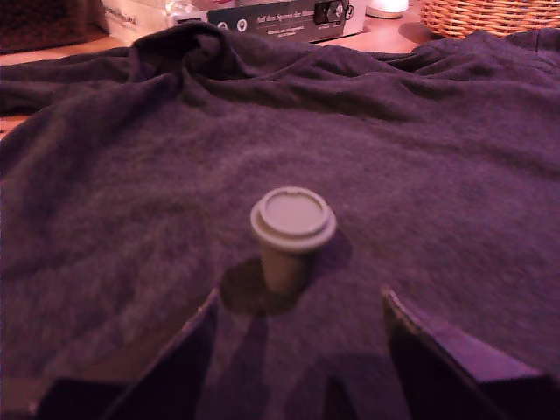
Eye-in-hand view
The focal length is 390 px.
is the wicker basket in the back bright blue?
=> no, it's orange-brown
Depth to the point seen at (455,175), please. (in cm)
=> about 26.8 centimetres
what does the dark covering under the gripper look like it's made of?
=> soft fabric, like a knit cloth
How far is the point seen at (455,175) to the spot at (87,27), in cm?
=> about 42.0 centimetres
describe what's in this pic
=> A small toy-like takeaway cup with a lid stands on a dark, rumpled cloth between the gripper's fingers, with a box and a wicker basket behind it.
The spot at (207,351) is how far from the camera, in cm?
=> about 11.5 centimetres
